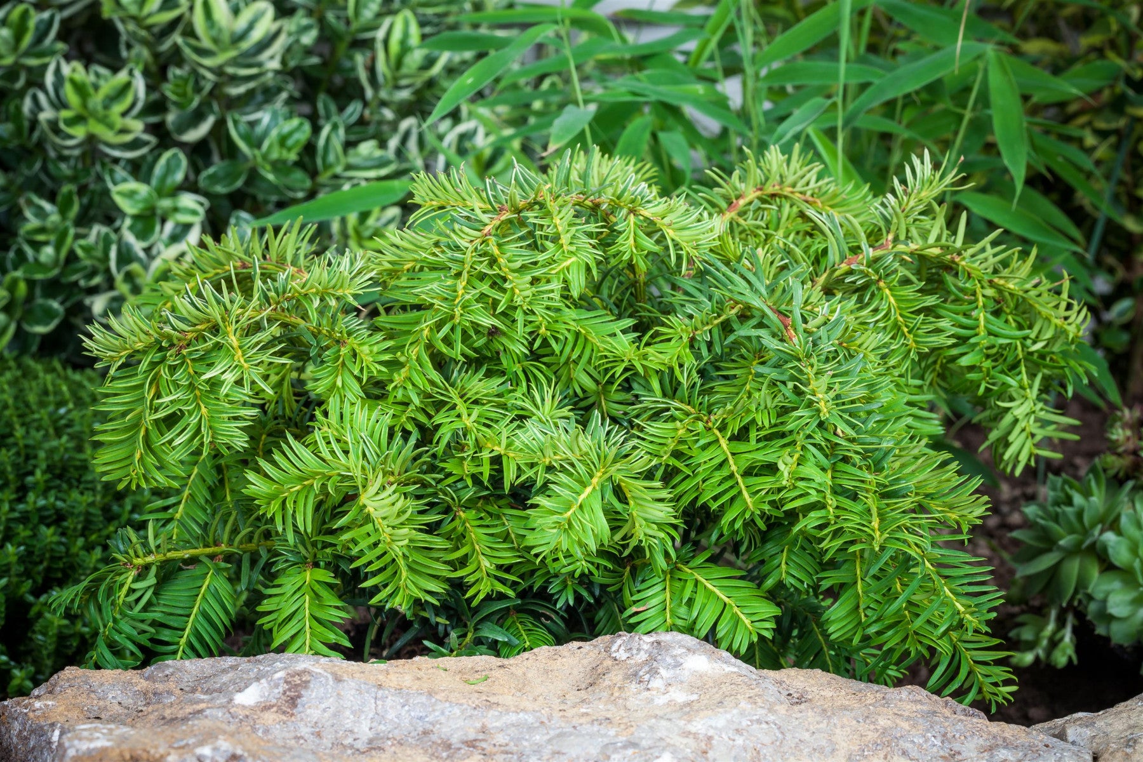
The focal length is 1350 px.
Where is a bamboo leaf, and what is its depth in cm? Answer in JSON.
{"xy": [342, 202], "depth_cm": 83.7}
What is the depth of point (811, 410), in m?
0.547
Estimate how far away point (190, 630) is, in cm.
58.2
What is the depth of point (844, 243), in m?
0.608
